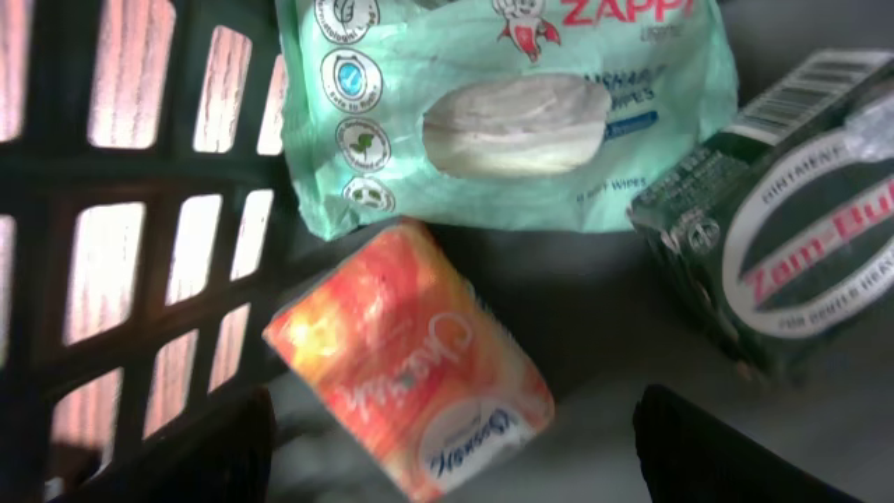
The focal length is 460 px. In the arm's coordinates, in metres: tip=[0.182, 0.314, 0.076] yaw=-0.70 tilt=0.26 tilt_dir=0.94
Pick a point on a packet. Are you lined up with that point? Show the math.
Packet: pixel (421, 375)
Spot straight below the gripper: (449, 350)
Error right in the image ≈ -0.008 m
Error up in the image ≈ -0.006 m
Image right, in the arm's axes = (cos(yaw), sin(yaw)) = (cos(-0.70), sin(-0.70)) = (0.765, -0.644)
Image up, in the arm's axes = (-sin(yaw), cos(yaw)) = (0.644, 0.765)
Move = error right · image right + error up · image up = -0.008 · (0.765, -0.644) + (-0.006) · (0.644, 0.765) = (-0.010, 0.001) m
Target = tip + move = (0.182, 0.314) + (-0.010, 0.001) = (0.172, 0.315) m
Length of the move = √((-0.010)² + 0.001²) = 0.010 m
Lined up (within 0.02 m)? 0.010 < 0.02, so yes
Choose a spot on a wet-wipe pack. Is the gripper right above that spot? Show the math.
Wet-wipe pack: pixel (584, 84)
Spot straight below the gripper: (449, 350)
Error right in the image ≈ 0.030 m
Error up in the image ≈ 0.070 m
Image right, in the arm's axes = (cos(yaw), sin(yaw)) = (cos(-0.70), sin(-0.70)) = (0.765, -0.644)
Image up, in the arm's axes = (-sin(yaw), cos(yaw)) = (0.644, 0.765)
Move = error right · image right + error up · image up = 0.030 · (0.765, -0.644) + 0.070 · (0.644, 0.765) = (0.068, 0.034) m
Target = tip + move = (0.182, 0.314) + (0.068, 0.034) = (0.250, 0.348) m
Length of the move = √(0.068² + 0.034²) = 0.076 m
Lined up (within 0.02 m)? 0.076 ≥ 0.02, so no
